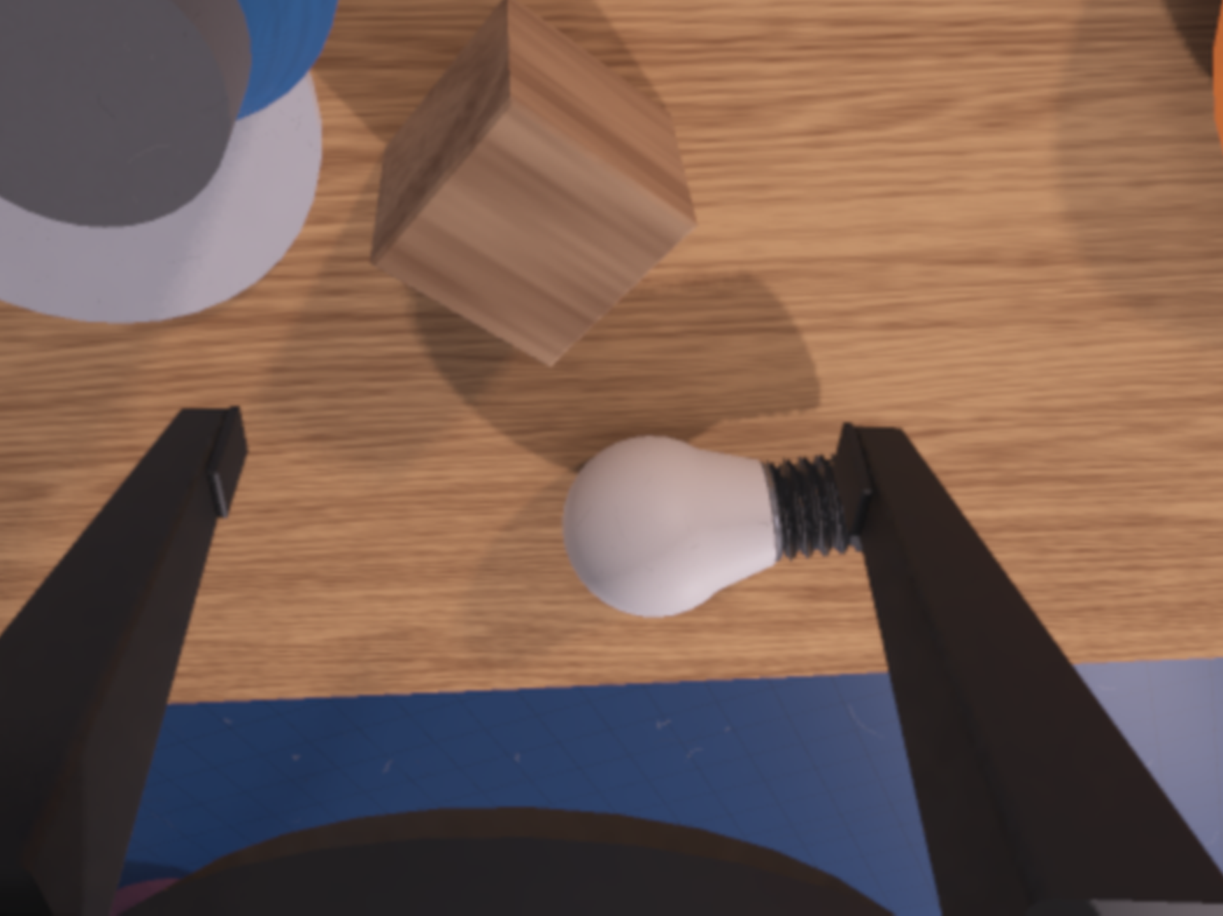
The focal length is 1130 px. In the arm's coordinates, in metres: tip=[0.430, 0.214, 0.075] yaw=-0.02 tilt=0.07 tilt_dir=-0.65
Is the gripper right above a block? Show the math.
Block: pixel (529, 187)
Going straight down, the gripper lands at: (530, 238)
Gap right in the picture ≈ 0.000 m
Gap up in the picture ≈ 0.010 m
Picture right, in the arm's axes = (cos(yaw), sin(yaw)) = (cos(-0.02), sin(-0.02)) = (1.000, -0.020)
Picture up, in the arm's axes = (-sin(yaw), cos(yaw)) = (0.020, 1.000)
Move = gap right × picture right + gap up × picture up = 0.000 × (1.000, -0.020) + 0.010 × (0.020, 1.000) = (0.000, 0.010) m
Target = tip + move = (0.430, 0.214) + (0.000, 0.010) = (0.430, 0.224) m
Distance to move = √(0.000² + 0.010²) = 0.010 m
Lined up (within 0.02 m)? 0.010 < 0.02, so yes
